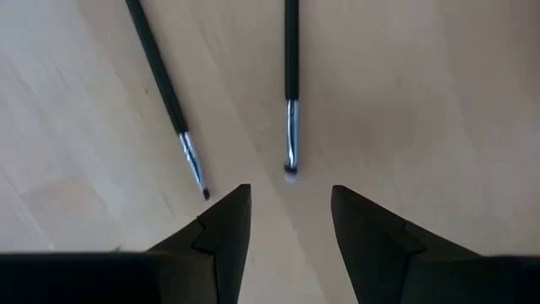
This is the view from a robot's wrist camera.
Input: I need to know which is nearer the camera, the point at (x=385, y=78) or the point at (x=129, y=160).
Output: point at (x=385, y=78)
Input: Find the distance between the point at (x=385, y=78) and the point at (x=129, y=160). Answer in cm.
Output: 13.2
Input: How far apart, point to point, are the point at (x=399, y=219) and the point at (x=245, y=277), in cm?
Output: 11.2
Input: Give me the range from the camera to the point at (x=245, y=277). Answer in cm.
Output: 15.9
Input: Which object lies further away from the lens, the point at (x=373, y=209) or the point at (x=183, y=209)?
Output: point at (x=183, y=209)
